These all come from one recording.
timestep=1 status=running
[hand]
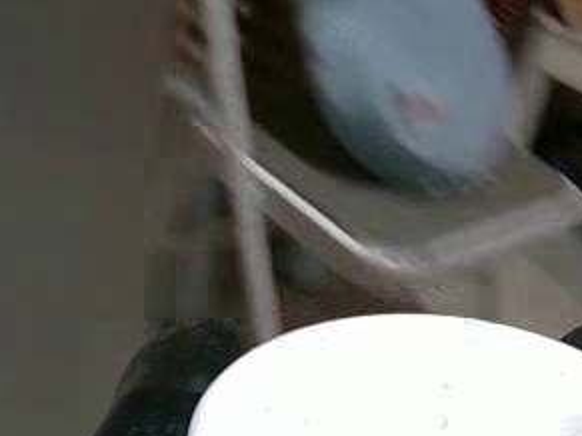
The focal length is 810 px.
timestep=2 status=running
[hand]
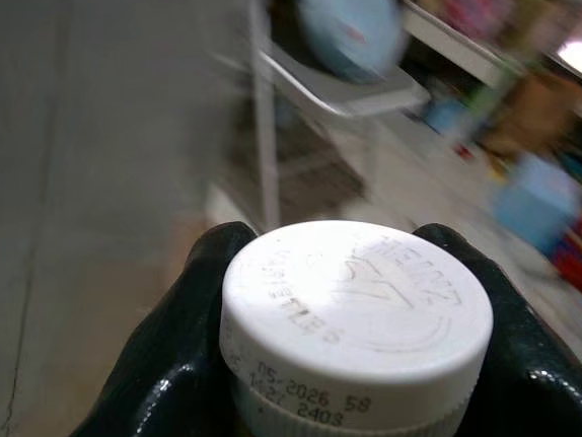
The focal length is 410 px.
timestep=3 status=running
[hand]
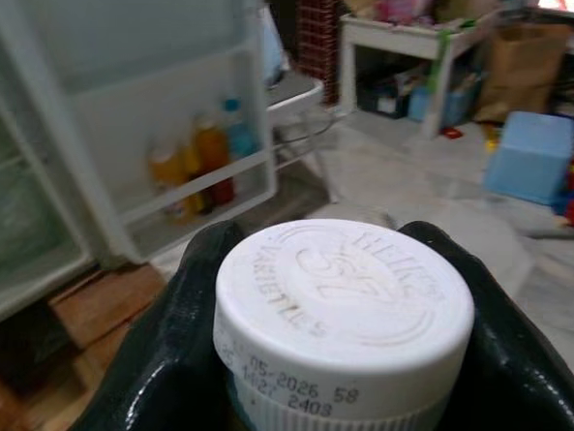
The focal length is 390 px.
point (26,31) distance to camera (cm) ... 50
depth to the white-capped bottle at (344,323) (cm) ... 6
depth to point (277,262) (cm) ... 6
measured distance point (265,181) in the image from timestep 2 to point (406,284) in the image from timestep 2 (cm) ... 96
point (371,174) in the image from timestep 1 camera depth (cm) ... 92
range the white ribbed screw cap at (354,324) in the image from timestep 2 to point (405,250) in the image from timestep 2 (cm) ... 2
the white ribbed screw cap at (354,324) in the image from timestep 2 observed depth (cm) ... 6
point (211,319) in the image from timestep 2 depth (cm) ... 6
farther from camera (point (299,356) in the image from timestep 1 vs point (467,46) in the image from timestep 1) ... point (467,46) in the image from timestep 1
